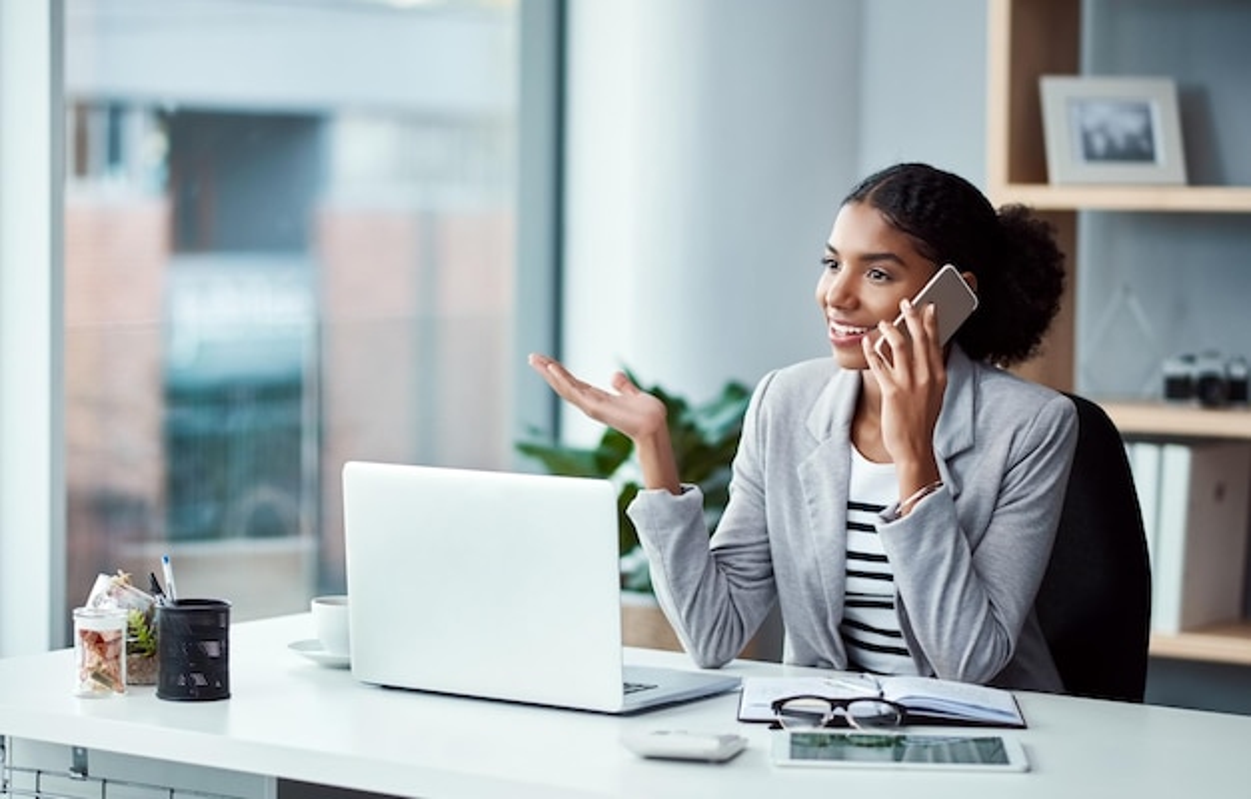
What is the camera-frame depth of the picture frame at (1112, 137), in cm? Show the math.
Edges: (1042, 128), (1181, 128)
Actual size across the line of sight ≈ 25.0 cm
Size in the image = 1181 - 1042 = 139 px
Focal length ≈ 1950 px
Distance from the camera = focal length × actual size / size in the image = 1950 × 25.0 / 139 = 350.7 cm
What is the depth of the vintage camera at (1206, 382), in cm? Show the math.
Edges: (1161, 379), (1250, 379)
Actual size across the line of sight ≈ 15.8 cm
Size in the image = 1250 - 1161 = 89 px
Distance from the camera = focal length × actual size / size in the image = 1950 × 15.8 / 89 = 346.2 cm
